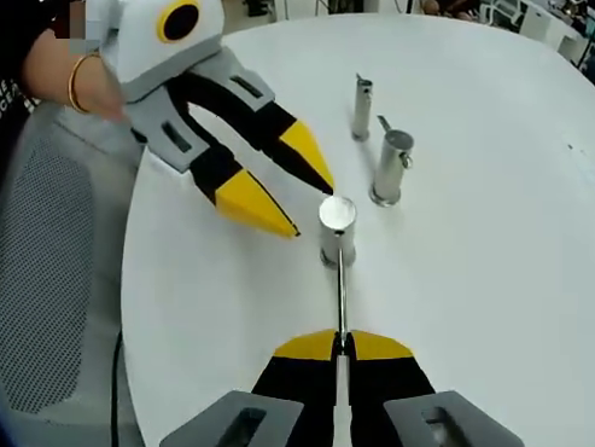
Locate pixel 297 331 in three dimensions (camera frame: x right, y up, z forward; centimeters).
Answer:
(-0.1, -7.4, 16.5)

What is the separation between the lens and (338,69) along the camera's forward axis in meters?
0.301

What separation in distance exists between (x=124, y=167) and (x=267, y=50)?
0.961 ft

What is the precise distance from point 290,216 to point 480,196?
0.568 ft

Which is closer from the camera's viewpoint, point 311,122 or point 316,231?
point 316,231

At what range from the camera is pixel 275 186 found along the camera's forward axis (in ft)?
0.728

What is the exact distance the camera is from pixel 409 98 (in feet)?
0.847

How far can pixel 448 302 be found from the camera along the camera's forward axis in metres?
0.155

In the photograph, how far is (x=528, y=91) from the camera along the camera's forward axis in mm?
258

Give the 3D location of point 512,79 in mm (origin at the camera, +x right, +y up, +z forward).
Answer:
(368, 258, 274)

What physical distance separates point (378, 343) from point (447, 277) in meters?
0.108

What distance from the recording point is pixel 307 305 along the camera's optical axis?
0.173 meters

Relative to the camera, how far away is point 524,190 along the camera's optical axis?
0.183 metres

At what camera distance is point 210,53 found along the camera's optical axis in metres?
0.136

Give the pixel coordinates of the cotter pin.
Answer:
[340, 297]

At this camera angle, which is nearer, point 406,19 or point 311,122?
point 311,122

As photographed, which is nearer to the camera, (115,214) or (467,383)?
(467,383)

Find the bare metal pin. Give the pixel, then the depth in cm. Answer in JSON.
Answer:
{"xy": [338, 231], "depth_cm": 12.6}

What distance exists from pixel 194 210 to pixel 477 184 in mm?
265
